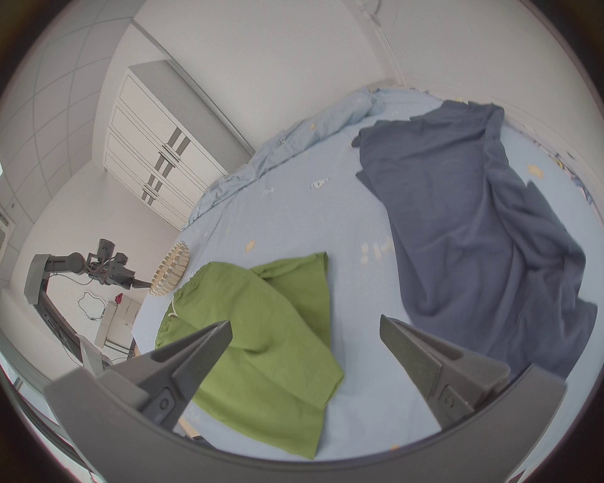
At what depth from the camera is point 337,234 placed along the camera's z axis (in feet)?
0.875

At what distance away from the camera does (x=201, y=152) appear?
3.964 ft

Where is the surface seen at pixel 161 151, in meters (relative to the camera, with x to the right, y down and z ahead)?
(-1.381, -0.898, 1.172)

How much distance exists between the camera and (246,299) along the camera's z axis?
0.857ft

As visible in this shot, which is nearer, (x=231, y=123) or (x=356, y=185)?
(x=356, y=185)

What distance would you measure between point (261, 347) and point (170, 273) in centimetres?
53.2

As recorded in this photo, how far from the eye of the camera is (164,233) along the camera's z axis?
207.5 cm

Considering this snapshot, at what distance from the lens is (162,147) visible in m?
1.140

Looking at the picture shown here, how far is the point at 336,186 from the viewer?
35.2 cm

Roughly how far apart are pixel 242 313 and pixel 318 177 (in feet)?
1.201

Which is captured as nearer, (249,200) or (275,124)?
(249,200)

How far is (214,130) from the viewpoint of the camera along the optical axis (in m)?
1.300

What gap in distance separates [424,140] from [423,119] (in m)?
0.089

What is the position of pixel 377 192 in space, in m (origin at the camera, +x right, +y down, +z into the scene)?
(0.131, -0.084, 0.256)

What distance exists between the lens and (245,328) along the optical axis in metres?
0.229

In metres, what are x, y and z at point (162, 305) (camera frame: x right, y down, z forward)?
(-0.613, 0.280, 0.554)

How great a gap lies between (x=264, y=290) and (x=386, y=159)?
0.344 meters

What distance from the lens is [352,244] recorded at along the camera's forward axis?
0.237 meters

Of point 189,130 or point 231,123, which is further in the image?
point 231,123

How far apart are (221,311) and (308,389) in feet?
0.665

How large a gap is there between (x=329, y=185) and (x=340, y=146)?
0.212 meters

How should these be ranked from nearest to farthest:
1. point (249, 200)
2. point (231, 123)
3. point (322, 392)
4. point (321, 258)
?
1. point (322, 392)
2. point (321, 258)
3. point (249, 200)
4. point (231, 123)

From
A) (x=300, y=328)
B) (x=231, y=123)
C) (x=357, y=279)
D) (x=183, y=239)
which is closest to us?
(x=300, y=328)
